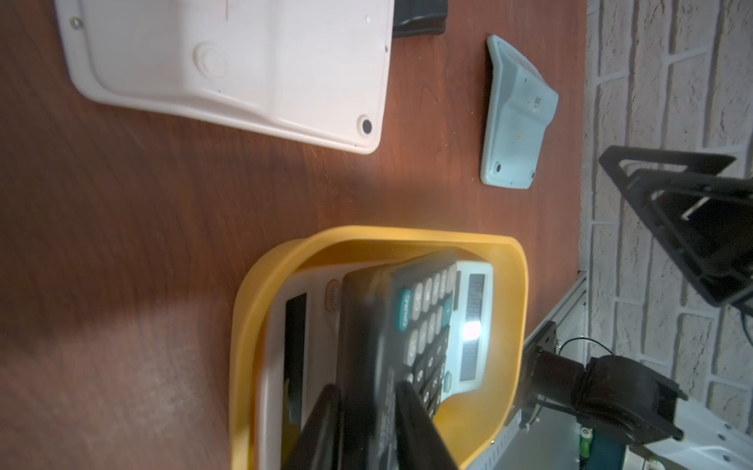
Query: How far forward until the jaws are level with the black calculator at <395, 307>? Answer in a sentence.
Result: For the fingertips to be even with the black calculator at <395, 307>, the arm must advance 5 mm.
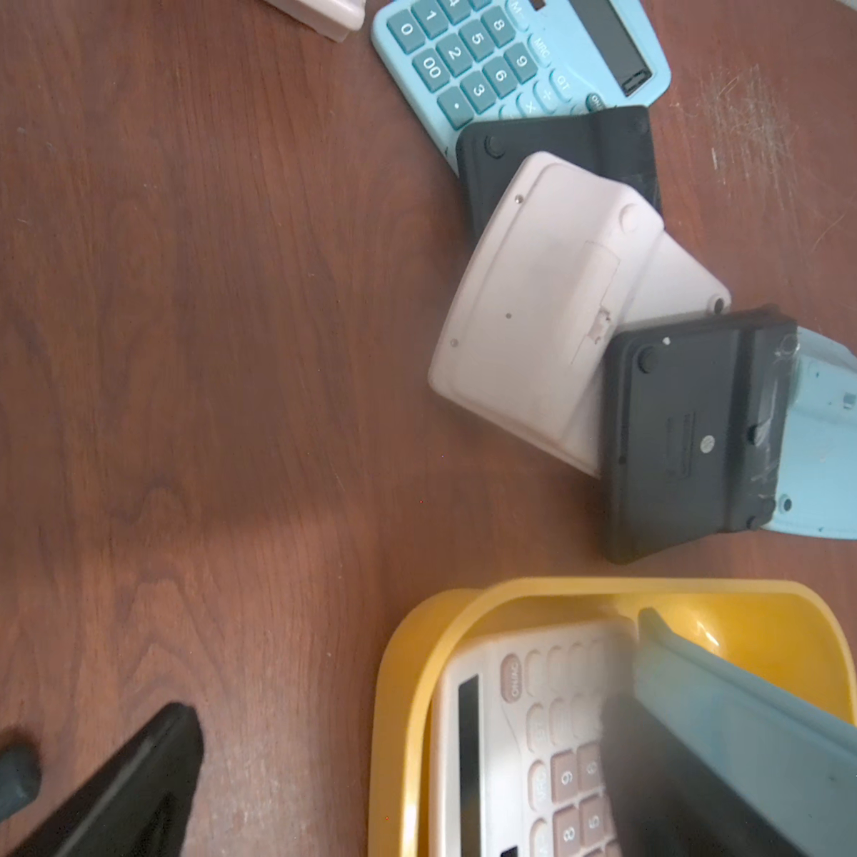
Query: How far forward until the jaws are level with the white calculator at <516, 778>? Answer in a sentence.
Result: For the fingertips to be even with the white calculator at <516, 778>, the arm must advance 47 mm.
